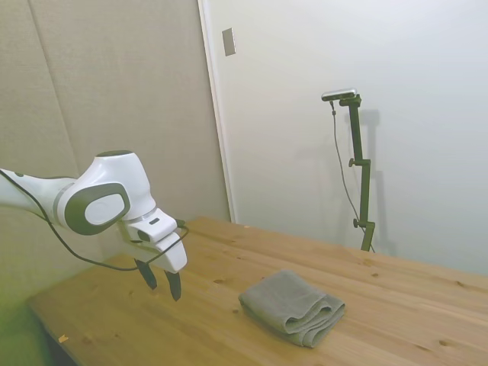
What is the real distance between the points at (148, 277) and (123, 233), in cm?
16.2
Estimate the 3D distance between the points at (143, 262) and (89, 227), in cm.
22.5
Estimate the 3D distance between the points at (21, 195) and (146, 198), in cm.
20.9
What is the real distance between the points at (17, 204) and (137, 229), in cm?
20.6
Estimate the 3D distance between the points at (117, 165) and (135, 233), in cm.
14.2
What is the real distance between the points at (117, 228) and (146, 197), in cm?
14.2
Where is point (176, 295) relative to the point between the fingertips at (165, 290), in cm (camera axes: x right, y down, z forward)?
3.5, -0.2, -3.4
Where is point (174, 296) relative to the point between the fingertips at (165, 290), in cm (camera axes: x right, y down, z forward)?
3.1, -0.1, -3.9
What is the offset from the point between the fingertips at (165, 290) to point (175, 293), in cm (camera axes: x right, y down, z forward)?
3.4, -0.9, -3.9
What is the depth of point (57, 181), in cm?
57.6
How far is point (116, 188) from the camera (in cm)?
53.9
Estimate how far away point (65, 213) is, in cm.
50.1
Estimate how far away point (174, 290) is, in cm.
66.5
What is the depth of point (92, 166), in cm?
55.3
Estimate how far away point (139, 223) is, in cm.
59.8
